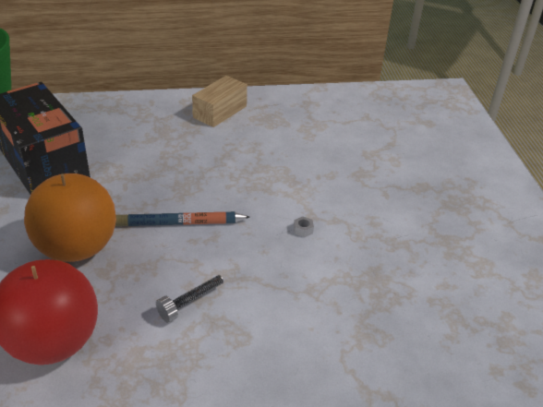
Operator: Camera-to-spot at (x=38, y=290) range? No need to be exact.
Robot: 42 centimeters.
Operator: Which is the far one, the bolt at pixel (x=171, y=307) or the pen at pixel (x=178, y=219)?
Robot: The pen.
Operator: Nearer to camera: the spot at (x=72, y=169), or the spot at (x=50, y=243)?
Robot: The spot at (x=50, y=243).
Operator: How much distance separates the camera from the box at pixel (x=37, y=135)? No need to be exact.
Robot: 57 centimeters.
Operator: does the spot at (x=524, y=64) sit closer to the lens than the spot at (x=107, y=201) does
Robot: No.
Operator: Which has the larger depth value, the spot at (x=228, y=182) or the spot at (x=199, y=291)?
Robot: The spot at (x=228, y=182).
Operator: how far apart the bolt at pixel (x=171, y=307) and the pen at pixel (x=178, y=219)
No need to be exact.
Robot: 11 centimeters.
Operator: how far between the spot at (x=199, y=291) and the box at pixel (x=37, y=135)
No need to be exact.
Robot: 21 centimeters.
